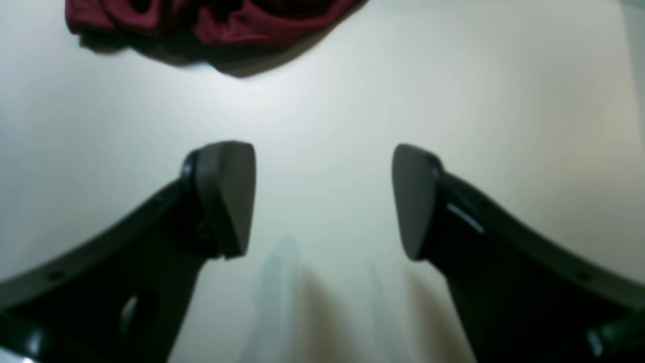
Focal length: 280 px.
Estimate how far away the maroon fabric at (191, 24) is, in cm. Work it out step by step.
True span ≈ 18.1 cm
Opposite edges: (67, 24), (330, 24)
Apparent span = 330 − 67 = 263 px
Distance = focal length × true span / apparent span = 280 × 18.1 / 263 = 19.3 cm
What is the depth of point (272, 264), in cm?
18.1
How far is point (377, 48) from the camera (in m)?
0.203
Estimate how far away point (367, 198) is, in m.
0.190
